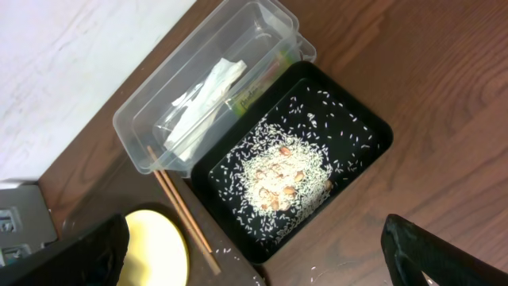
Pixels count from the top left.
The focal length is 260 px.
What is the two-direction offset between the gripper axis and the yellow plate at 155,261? left: 6.9 inches; down: 12.5 inches
